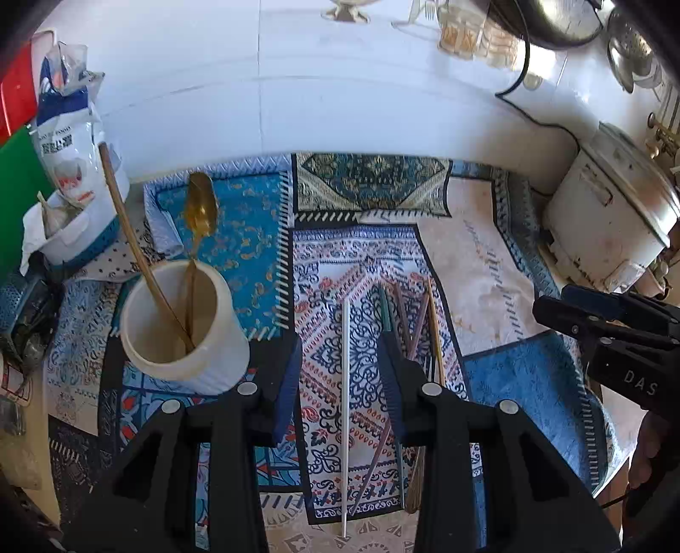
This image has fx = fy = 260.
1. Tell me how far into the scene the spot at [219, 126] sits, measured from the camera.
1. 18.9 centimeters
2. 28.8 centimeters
2
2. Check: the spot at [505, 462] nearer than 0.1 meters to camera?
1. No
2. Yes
2
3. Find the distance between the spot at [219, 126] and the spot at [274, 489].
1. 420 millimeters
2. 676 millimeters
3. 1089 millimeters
1
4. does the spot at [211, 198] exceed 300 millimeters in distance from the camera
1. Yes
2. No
2
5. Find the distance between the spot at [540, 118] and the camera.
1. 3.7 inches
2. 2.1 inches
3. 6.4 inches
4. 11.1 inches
4
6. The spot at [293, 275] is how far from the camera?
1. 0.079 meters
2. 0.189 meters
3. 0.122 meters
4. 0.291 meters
4
